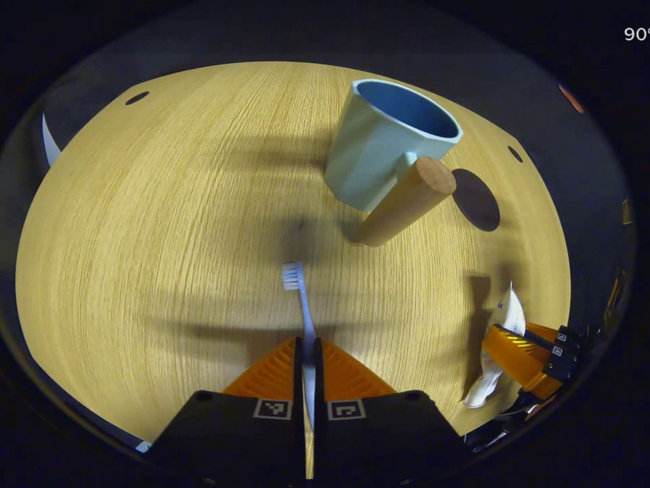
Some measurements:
Tell me the distance from the viewpoint to the worktop at pixel (145, 237).
A) 3.1 inches
B) 6.3 inches
B
how far between point (237, 307) and the worktop at pixel (145, 237)
A) 5.0 inches
B) 2.4 inches
A
What's the z-distance of point (468, 371) from the camera?
A) 3.1 inches
B) 6.5 inches
C) 1.5 inches
B
Would you say point (237, 307) lies more than 4.6 inches from where the camera is?
A) Yes
B) No
A
What's the camera depth reading for point (267, 376)?
A) 3.4 inches
B) 7.2 inches
A
